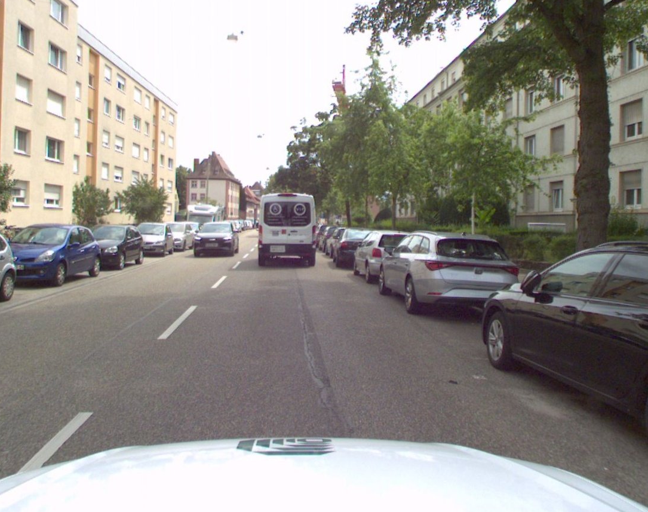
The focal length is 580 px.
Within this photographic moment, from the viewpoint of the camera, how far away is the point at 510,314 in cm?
616

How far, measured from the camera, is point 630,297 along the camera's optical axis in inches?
183

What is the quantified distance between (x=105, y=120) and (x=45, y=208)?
18065mm

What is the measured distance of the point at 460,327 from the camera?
917 centimetres

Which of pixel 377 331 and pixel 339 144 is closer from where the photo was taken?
pixel 377 331

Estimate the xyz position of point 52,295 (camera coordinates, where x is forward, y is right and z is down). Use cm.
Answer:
(1240, -604, 86)

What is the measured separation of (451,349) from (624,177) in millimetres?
23748

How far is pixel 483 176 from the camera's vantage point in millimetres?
23901

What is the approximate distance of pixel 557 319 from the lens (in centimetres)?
534

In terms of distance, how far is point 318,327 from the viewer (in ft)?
27.4

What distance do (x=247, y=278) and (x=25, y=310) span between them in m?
6.79

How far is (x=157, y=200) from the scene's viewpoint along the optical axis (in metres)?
48.8

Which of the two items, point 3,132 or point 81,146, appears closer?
point 3,132

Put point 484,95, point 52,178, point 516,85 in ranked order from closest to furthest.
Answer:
point 484,95
point 516,85
point 52,178

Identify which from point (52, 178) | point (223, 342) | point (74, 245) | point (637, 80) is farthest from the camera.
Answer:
point (52, 178)

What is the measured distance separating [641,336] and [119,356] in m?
5.14

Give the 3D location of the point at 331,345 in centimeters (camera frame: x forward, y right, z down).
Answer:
(719, 5, 106)

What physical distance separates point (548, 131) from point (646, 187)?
32.1ft

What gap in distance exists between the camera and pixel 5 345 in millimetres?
7175

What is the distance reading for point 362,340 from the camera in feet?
24.7

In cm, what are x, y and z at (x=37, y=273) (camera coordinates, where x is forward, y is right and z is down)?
(1306, -675, 40)

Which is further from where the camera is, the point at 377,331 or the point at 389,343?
the point at 377,331

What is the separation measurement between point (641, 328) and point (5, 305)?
34.2 feet
